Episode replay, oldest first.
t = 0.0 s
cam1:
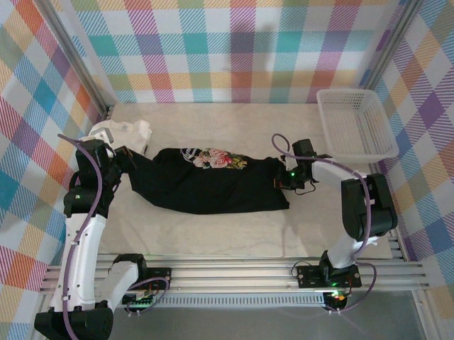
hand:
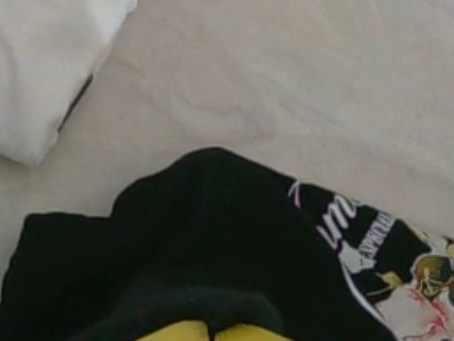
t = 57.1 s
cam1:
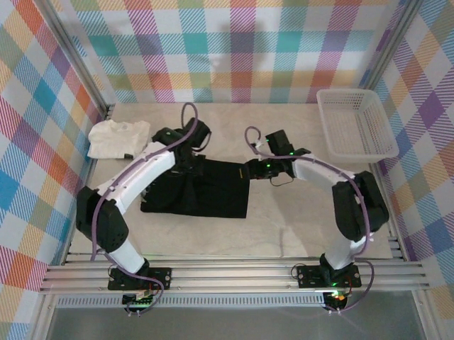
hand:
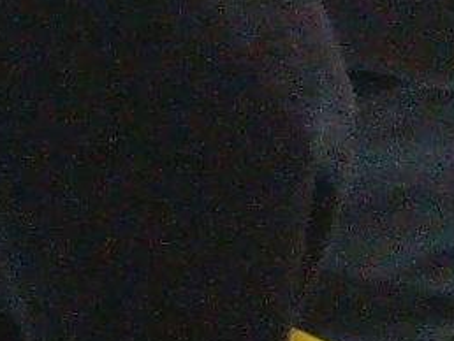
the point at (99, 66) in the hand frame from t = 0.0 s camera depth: 0.434 metres
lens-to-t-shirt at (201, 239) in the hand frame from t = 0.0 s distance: 0.379 metres
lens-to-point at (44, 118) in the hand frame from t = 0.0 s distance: 0.373 metres
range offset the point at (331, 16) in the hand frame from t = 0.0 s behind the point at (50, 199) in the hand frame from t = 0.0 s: 0.142 metres
